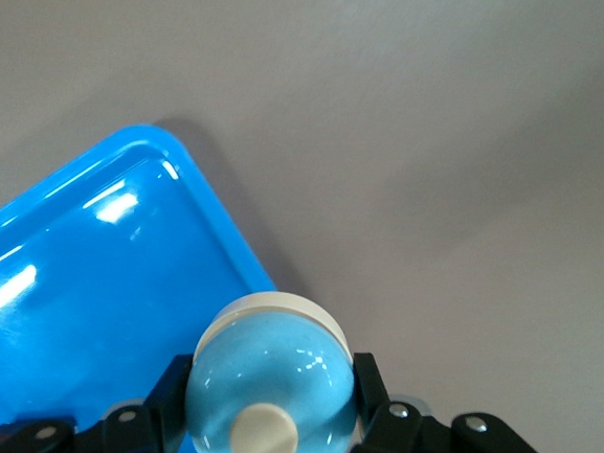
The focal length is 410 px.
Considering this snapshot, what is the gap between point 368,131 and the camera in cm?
31.5

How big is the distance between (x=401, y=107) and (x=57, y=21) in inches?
10.49

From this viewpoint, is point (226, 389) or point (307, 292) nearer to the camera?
point (226, 389)

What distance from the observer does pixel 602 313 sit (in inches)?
13.63

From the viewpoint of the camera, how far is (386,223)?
0.330m

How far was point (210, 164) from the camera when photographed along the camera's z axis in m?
0.319

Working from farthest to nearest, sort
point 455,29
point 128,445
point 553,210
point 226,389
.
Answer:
point 553,210, point 455,29, point 226,389, point 128,445

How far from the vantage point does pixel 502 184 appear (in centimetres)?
32.3

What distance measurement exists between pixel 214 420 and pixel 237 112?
24.0cm

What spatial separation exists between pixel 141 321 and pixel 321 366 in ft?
0.858

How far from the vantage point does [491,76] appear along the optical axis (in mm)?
306

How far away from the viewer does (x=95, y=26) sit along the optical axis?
0.976ft

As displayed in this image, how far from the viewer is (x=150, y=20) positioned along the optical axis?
0.297 m

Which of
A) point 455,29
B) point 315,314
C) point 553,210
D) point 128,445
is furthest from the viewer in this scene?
point 553,210

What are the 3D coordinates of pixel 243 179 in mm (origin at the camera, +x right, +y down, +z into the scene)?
(-47, -37, 321)

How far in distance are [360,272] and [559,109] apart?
0.200 meters

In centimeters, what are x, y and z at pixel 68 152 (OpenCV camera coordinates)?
(-18.4, -5.9, 31.6)

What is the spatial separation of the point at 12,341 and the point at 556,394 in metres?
0.481

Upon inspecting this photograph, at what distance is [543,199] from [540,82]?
0.091 meters

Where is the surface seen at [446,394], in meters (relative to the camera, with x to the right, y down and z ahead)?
(0.129, 0.151, 0.362)

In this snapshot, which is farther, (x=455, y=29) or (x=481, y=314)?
(x=481, y=314)

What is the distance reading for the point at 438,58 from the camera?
0.303m

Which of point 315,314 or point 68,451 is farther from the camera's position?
point 315,314
